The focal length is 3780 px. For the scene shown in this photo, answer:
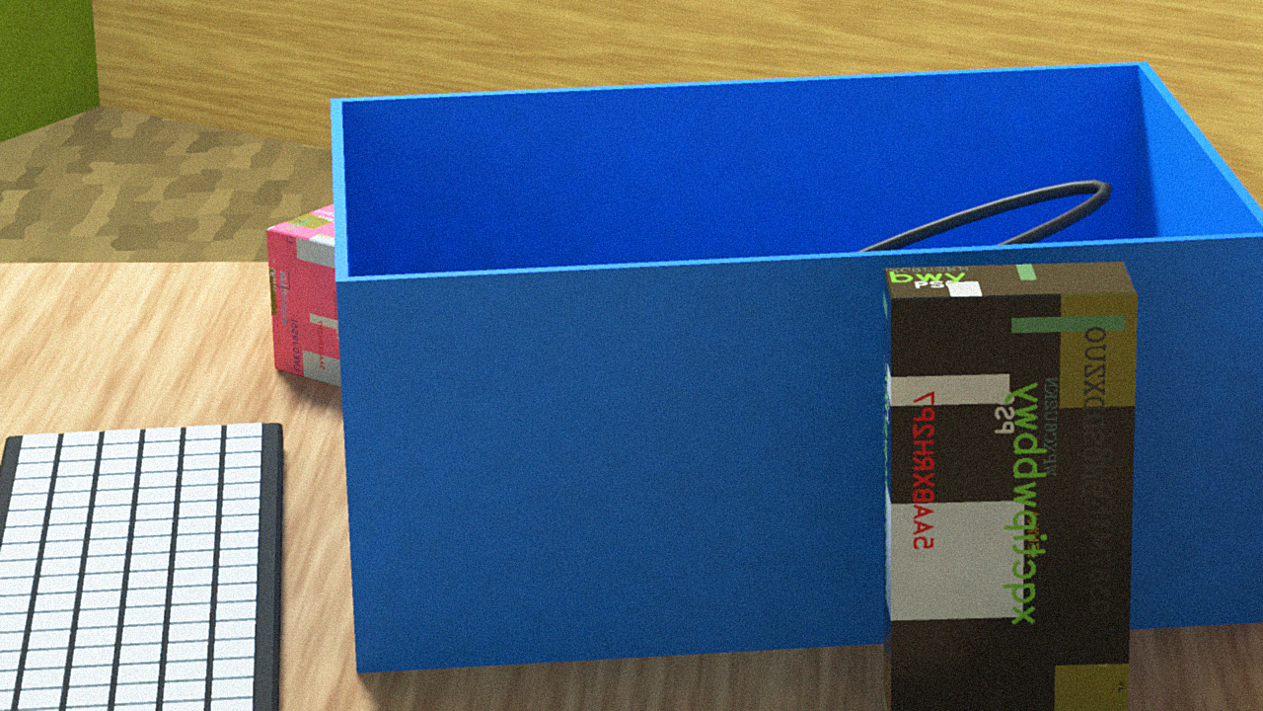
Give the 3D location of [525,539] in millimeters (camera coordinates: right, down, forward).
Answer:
(-43, 75, 1540)

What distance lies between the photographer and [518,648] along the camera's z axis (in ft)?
5.107

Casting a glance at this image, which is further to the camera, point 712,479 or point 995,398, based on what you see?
point 712,479

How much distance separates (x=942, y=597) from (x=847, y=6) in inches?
130.07

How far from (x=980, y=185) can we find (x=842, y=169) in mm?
66

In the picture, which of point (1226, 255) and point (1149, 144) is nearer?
point (1226, 255)

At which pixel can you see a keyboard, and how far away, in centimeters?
(142, 570), 161.8 centimeters

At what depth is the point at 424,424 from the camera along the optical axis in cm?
152.0

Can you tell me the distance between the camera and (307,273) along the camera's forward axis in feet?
6.102

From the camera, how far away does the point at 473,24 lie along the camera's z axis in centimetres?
505.6

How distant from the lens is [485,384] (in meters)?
1.516

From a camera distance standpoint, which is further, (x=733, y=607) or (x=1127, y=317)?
(x=733, y=607)

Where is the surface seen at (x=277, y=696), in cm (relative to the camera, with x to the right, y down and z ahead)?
(-14.1, 13.6, 151.2)

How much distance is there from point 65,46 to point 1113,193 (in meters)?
3.792

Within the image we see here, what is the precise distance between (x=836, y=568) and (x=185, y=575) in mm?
280

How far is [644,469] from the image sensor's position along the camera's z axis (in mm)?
1534

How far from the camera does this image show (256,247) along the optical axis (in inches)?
191.57

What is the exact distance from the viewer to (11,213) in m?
5.023
